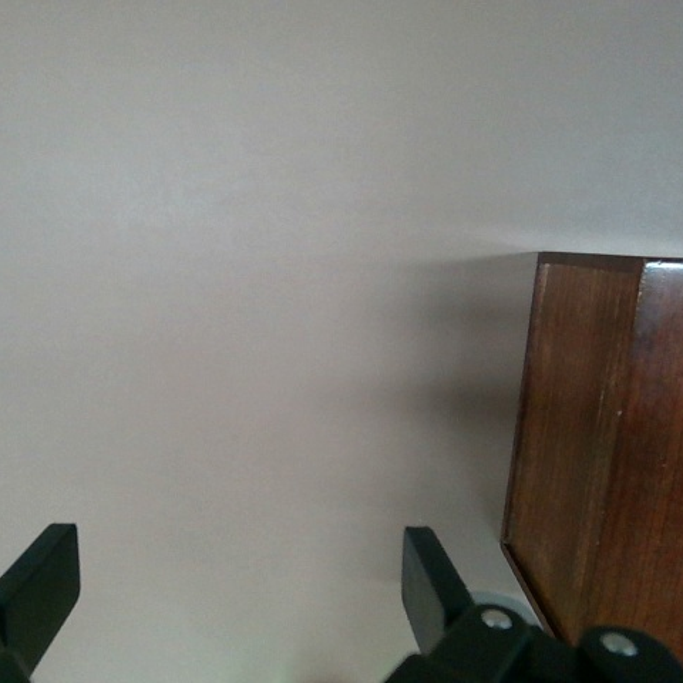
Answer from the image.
Q1. Tell me the distance from the camera to the box located at [619, 456]. No need to be exact.
A1. 41cm

Q2. How far left or right of the fingertips is the box located at [619, 456]? No need to be exact.
A2. right by 27cm

